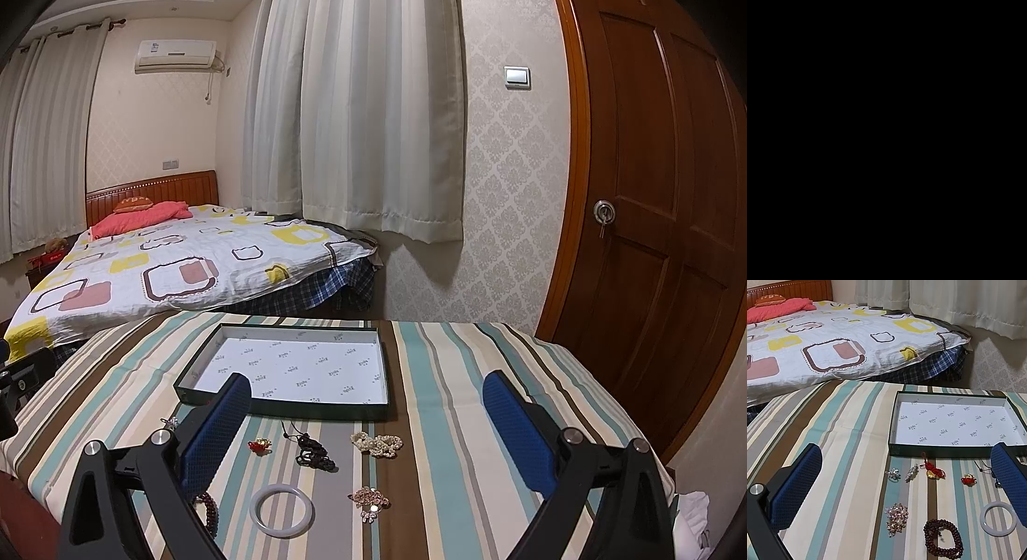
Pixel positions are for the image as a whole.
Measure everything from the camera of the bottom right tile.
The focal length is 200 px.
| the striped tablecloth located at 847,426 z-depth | 49.8cm |
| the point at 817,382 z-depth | 70.5cm |
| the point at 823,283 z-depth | 222.7cm |
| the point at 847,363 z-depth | 79.6cm |
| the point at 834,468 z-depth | 39.7cm |
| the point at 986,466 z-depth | 38.6cm |
